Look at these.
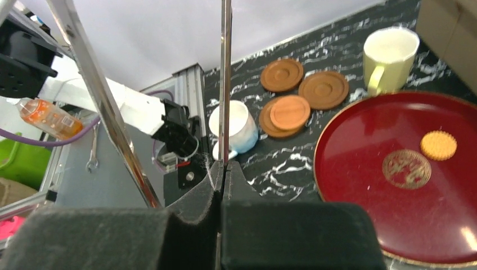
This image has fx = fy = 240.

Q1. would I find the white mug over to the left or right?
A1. right

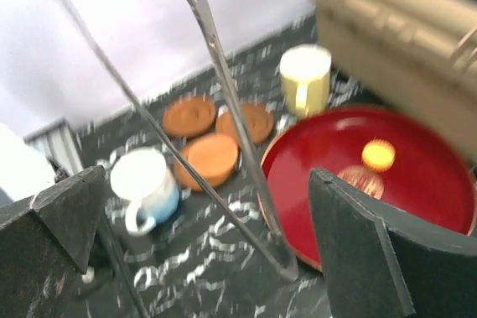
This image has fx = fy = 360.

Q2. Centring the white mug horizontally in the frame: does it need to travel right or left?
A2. right

